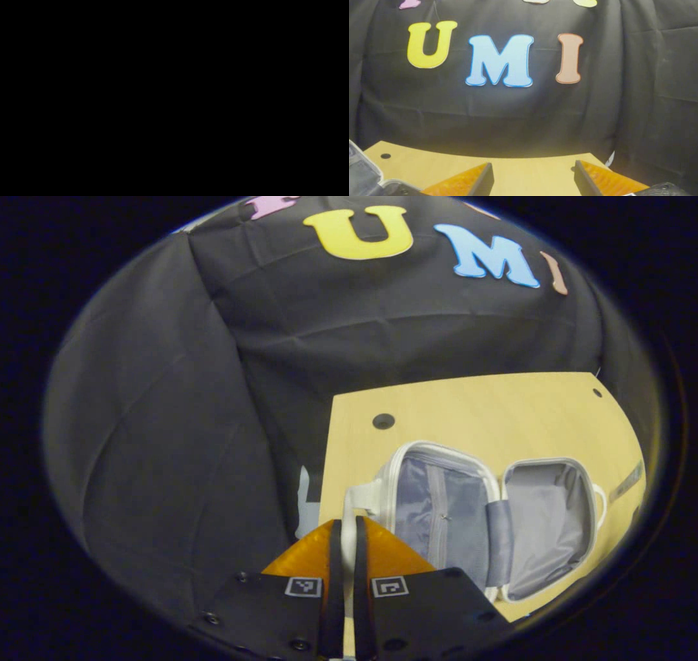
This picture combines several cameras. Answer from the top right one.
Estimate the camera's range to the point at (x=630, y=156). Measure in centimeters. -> 73.1 cm
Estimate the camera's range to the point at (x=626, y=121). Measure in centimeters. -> 79.9 cm
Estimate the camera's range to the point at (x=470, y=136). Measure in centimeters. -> 83.6 cm
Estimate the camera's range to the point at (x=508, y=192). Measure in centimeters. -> 48.1 cm
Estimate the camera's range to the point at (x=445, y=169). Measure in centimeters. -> 56.0 cm
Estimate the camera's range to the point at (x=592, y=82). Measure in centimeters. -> 85.1 cm
